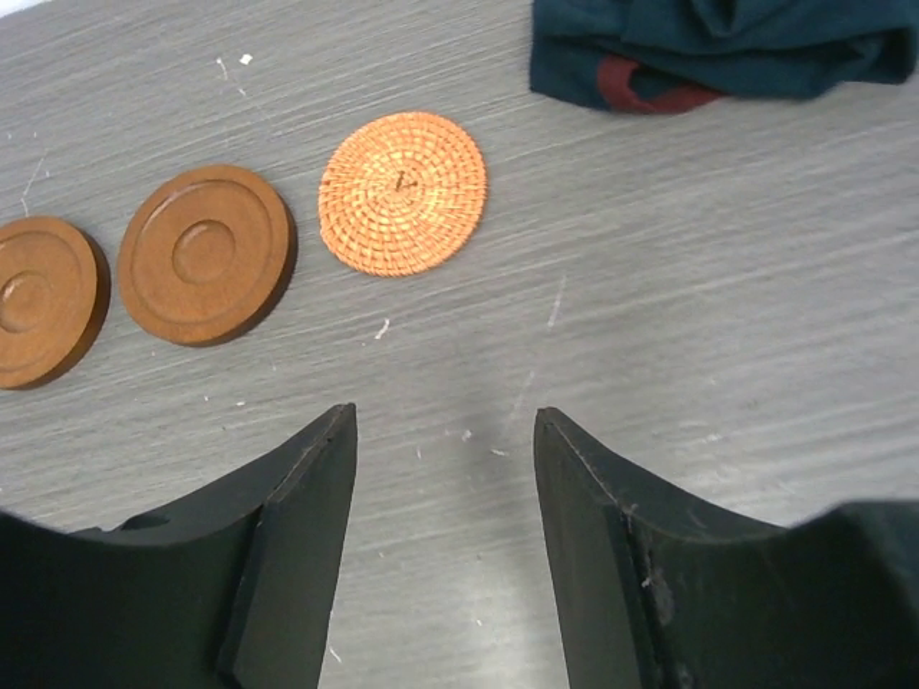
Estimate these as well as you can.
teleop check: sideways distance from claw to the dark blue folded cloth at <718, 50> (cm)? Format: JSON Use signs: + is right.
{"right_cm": 12.6}

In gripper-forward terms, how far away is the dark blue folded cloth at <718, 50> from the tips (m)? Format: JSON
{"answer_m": 0.190}

